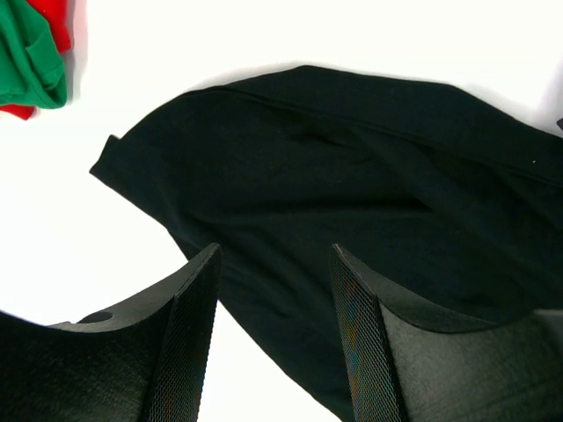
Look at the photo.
Q1. Pulling the green cloth at x=32, y=65 toward the side edge of the photo it's farthest from: right or left?
1) right 2) left
A1. 1) right

Q2. Reading the photo left to right like a line of English text, do you come to the green cloth at x=32, y=65 after or before the photo's centre?
1) before 2) after
A2. 1) before

